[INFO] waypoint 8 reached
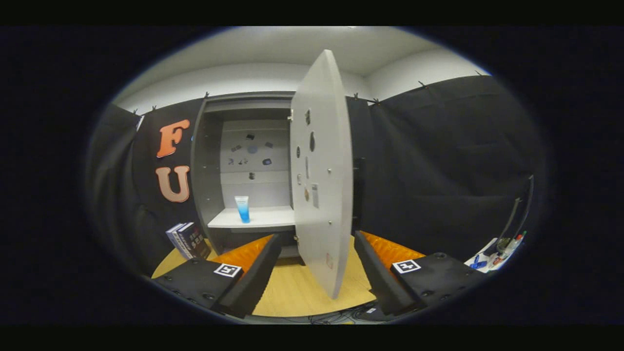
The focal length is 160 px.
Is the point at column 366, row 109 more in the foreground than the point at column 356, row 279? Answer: no
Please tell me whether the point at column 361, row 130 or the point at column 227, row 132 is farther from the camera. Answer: point at column 361, row 130
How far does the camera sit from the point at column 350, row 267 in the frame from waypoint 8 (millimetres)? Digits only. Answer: 642
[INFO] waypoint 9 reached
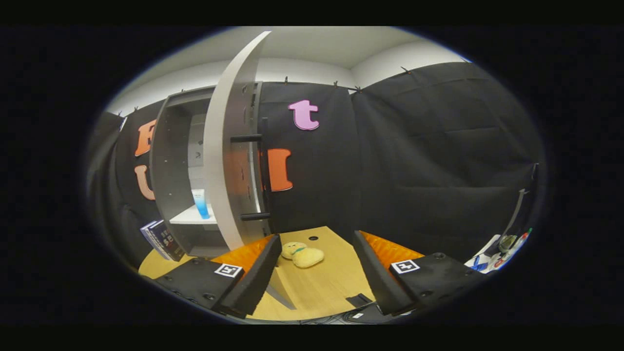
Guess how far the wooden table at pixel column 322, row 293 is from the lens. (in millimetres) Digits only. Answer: 433
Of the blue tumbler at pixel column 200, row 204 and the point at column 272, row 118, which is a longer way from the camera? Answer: point at column 272, row 118
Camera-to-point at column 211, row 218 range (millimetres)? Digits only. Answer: 478
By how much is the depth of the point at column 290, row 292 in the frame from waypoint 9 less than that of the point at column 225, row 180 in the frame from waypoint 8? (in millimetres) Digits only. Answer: 310
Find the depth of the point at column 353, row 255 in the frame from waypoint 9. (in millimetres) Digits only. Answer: 682
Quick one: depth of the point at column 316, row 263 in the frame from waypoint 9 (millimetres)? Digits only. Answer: 619
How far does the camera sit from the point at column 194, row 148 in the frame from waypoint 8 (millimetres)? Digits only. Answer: 445
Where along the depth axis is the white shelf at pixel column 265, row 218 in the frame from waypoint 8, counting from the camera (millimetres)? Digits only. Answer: 641
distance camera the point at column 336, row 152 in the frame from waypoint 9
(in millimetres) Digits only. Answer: 1138
